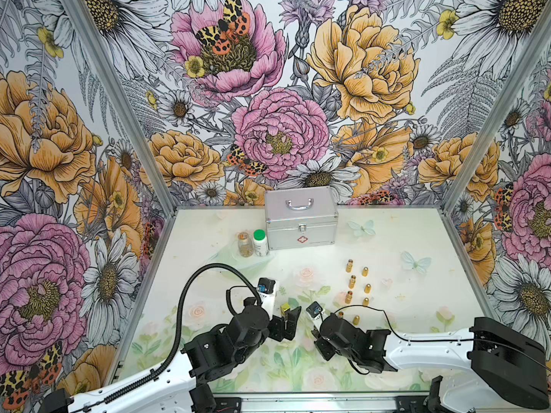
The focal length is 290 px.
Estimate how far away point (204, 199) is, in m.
1.262
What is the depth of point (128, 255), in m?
0.975
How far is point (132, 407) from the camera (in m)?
0.468
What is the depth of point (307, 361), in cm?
85.1
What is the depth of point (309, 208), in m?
1.030
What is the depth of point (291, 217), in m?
1.023
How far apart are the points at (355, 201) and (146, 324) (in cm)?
91.6
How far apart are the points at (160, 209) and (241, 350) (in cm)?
85.7
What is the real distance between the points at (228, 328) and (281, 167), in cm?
71.4
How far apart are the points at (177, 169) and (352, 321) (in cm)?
85.6
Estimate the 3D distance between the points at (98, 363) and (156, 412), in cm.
37.4
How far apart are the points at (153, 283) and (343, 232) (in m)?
0.719
